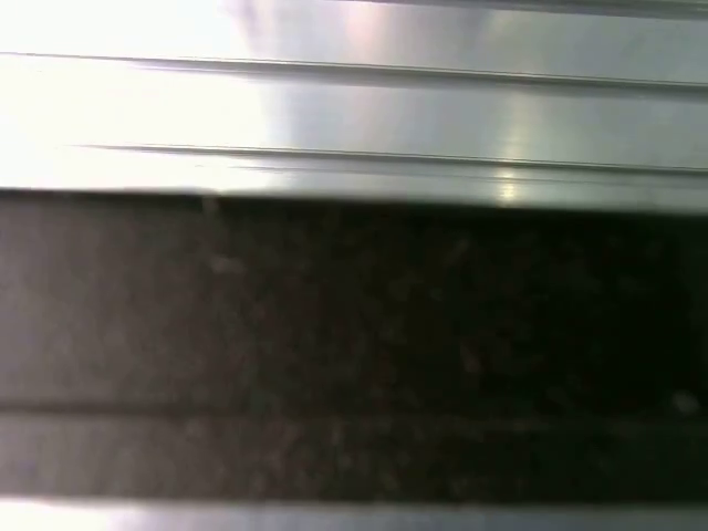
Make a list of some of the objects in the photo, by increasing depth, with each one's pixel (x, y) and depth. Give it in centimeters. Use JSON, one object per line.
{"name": "silver metal panel", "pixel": [75, 169], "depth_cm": 19.3}
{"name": "silver metal panel", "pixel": [74, 103], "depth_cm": 19.4}
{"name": "silver metal panel", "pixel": [470, 37], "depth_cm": 19.9}

